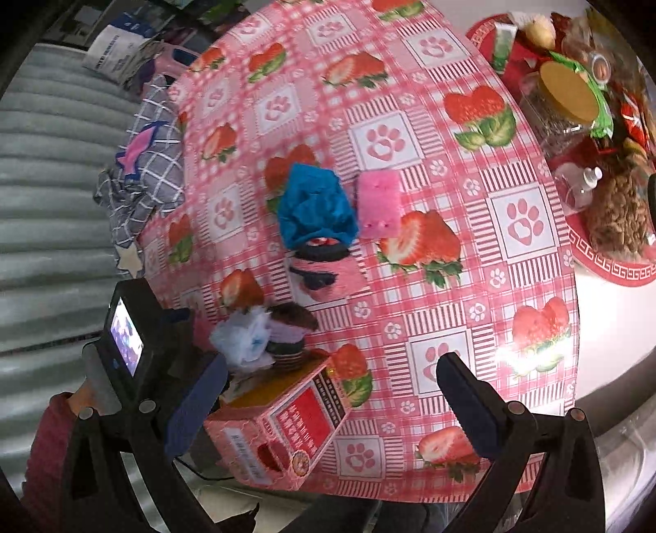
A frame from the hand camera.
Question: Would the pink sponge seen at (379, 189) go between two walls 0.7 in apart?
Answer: No.

